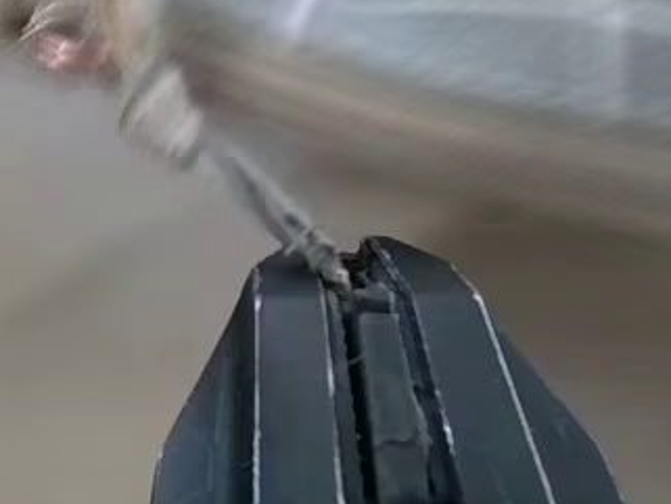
What's the distance to the surface at (423,93) from the camera position?
(A) 6.0 centimetres
(B) 3.3 centimetres
(C) 11.1 centimetres
(D) 20.3 centimetres
Answer: (C)
The surface at (471,36) to the surface at (157,477), how far?
(A) 3.0 centimetres
(B) 4.9 centimetres
(C) 8.1 centimetres
(D) 13.3 centimetres
Answer: (C)
How far does the surface at (385,482) lie from the point of view of this shot?
(A) 10.4 centimetres
(B) 17.3 centimetres
(C) 3.8 centimetres
(D) 6.3 centimetres
Answer: (D)
Looking at this photo, what's the depth of the surface at (63,306)?
(A) 6.9 centimetres
(B) 13.9 centimetres
(C) 3.4 centimetres
Answer: (B)
